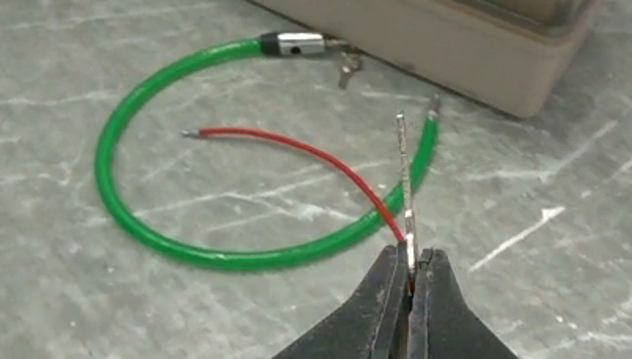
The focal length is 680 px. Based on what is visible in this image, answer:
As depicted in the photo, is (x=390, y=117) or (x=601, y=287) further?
(x=390, y=117)

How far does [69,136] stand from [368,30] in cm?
26.5

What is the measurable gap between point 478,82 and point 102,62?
339mm

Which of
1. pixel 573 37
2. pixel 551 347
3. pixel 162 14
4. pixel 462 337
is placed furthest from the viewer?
pixel 162 14

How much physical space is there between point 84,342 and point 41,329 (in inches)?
1.25

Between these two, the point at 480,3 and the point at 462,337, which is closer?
the point at 462,337

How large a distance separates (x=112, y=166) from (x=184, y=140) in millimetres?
59

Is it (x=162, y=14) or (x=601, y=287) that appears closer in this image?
(x=601, y=287)

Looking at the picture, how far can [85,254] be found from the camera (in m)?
0.537

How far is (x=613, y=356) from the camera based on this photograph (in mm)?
451

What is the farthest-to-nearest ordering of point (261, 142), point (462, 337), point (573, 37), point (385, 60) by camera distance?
point (385, 60), point (261, 142), point (573, 37), point (462, 337)

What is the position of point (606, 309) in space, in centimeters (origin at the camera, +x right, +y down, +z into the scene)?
(21.2, 9.6, 47.3)

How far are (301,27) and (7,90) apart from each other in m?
0.260

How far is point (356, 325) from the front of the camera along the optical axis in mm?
98

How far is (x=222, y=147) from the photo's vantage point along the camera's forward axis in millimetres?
589

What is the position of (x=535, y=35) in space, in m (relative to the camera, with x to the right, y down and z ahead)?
(0.164, -0.108, 0.492)

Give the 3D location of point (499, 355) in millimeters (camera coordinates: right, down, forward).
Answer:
(24, 23, 86)

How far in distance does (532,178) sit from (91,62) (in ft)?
1.333

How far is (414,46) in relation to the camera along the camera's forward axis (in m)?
0.585

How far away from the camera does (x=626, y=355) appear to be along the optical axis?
451 mm

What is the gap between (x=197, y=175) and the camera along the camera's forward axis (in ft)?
1.878

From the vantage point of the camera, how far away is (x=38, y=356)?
492 millimetres

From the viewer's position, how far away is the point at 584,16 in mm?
500
